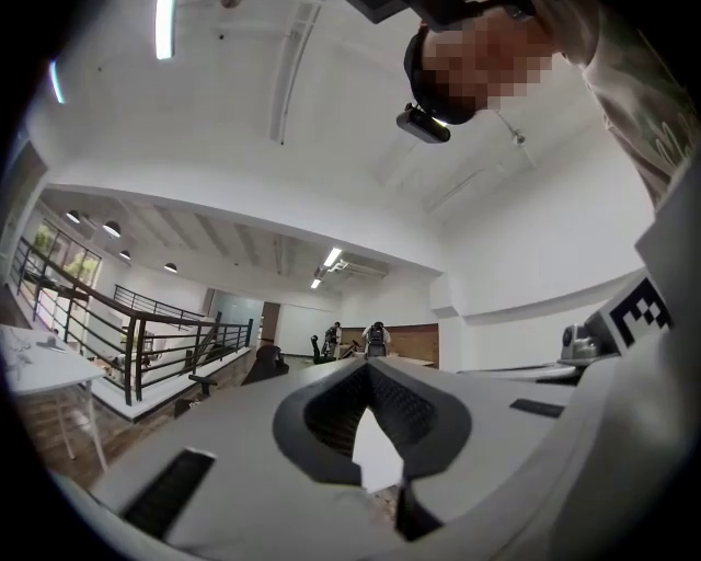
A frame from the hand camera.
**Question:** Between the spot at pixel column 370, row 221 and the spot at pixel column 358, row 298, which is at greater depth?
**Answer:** the spot at pixel column 358, row 298

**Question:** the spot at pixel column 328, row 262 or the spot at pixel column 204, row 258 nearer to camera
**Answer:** the spot at pixel column 328, row 262

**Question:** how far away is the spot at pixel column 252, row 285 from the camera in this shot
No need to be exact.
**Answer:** 5.3m

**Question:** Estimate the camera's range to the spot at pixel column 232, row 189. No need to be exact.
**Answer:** 1.3m

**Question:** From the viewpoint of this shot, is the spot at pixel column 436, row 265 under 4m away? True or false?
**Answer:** true

